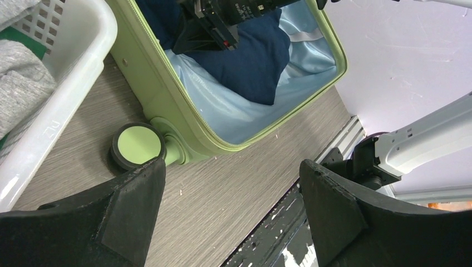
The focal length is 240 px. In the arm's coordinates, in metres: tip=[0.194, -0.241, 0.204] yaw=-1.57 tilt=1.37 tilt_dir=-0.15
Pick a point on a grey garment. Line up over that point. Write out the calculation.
Grey garment: pixel (26, 80)
Going straight down, the gripper lands at: (136, 203)
Gap right in the picture: about -0.123 m
Gap up in the picture: about 0.067 m
Picture right, in the arm's axes = (cos(yaw), sin(yaw)) = (cos(-1.57), sin(-1.57)) = (0.001, -1.000)
Picture up, in the arm's axes = (-sin(yaw), cos(yaw)) = (1.000, 0.001)
Move = gap right * picture right + gap up * picture up = -0.123 * (0.001, -1.000) + 0.067 * (1.000, 0.001) = (0.067, 0.123) m
New position = tip + move = (0.194, -0.241) + (0.067, 0.123) = (0.261, -0.118) m
Length of the move = sqrt(0.067^2 + 0.123^2) = 0.140 m
Lined up before moving (within 0.02 m)? 0.140 >= 0.02, so no
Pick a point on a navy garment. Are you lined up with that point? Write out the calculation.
Navy garment: pixel (246, 69)
Going straight down, the gripper lands at: (136, 203)
Gap right in the picture: about 0.131 m
Gap up in the picture: about 0.238 m
Picture right, in the arm's axes = (cos(yaw), sin(yaw)) = (cos(-1.57), sin(-1.57)) = (0.001, -1.000)
Picture up, in the arm's axes = (-sin(yaw), cos(yaw)) = (1.000, 0.001)
Move = gap right * picture right + gap up * picture up = 0.131 * (0.001, -1.000) + 0.238 * (1.000, 0.001) = (0.238, -0.131) m
New position = tip + move = (0.194, -0.241) + (0.238, -0.131) = (0.432, -0.372) m
Length of the move = sqrt(0.238^2 + (-0.131)^2) = 0.272 m
Lined up (within 0.02 m)? 0.272 >= 0.02, so no
